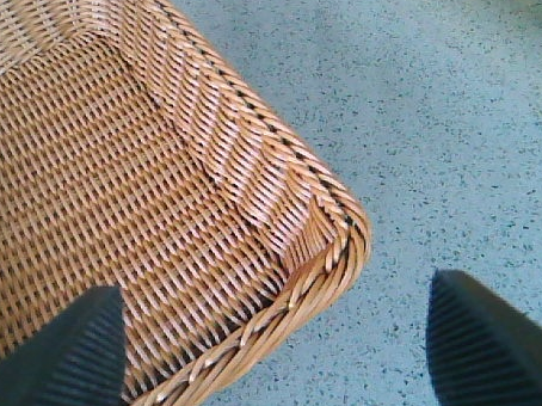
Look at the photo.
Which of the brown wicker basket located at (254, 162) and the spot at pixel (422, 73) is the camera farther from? The spot at pixel (422, 73).
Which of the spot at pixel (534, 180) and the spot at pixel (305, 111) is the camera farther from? The spot at pixel (305, 111).
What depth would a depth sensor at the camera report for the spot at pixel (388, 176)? 34.9 cm.
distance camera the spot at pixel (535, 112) 35.4 cm.
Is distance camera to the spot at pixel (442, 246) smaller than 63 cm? Yes.
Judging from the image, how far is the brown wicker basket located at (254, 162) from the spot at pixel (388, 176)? 8.7 cm.
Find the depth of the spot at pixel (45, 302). 32.2 cm.
